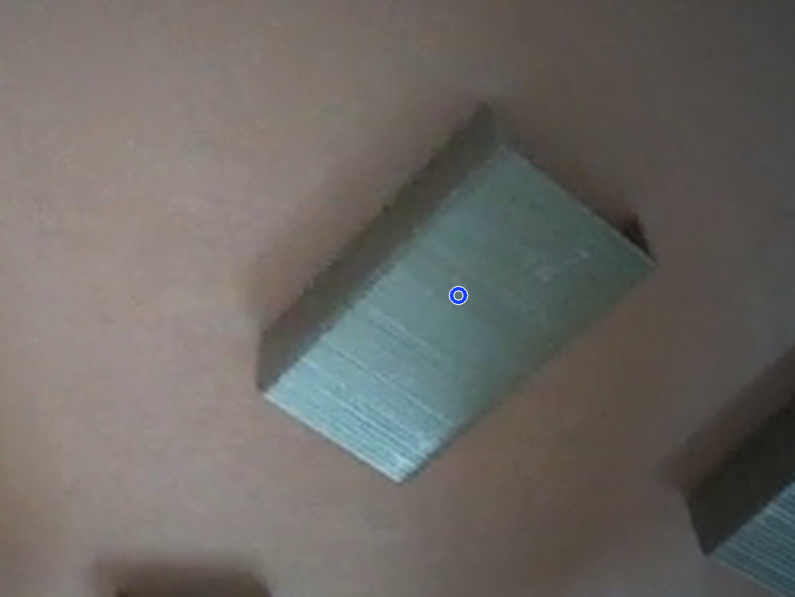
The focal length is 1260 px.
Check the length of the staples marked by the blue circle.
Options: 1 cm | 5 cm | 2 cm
2 cm
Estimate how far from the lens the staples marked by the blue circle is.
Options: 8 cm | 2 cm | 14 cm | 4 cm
8 cm
